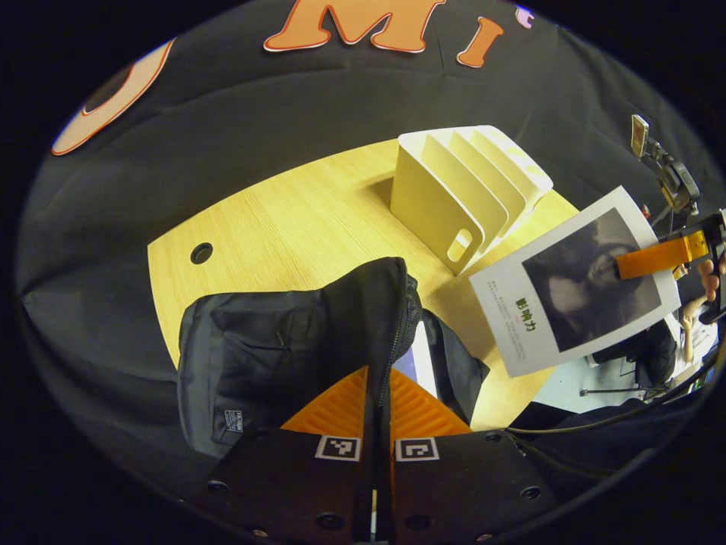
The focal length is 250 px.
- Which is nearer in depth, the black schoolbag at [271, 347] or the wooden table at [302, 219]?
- The black schoolbag, it seems.
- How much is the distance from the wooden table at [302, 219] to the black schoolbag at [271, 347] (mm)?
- The distance is about 314 mm.
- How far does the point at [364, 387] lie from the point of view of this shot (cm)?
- 11.1 cm, roughly.
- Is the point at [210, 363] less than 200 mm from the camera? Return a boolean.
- false
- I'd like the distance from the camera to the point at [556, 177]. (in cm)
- It's 94.4 cm away.
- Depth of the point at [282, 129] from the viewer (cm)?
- Roughly 43.2 cm.
